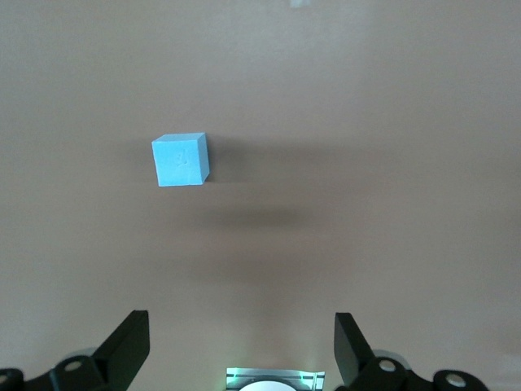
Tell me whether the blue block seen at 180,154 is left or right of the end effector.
The answer is left.
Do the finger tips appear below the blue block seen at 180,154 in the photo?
Yes.
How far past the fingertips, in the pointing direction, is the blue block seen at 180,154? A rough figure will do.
The blue block seen at 180,154 is 0.25 m ahead.
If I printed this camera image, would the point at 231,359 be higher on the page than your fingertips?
No.
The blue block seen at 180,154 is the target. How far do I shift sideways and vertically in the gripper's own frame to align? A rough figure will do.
Move the gripper 0.10 m to the left and 0.10 m up.
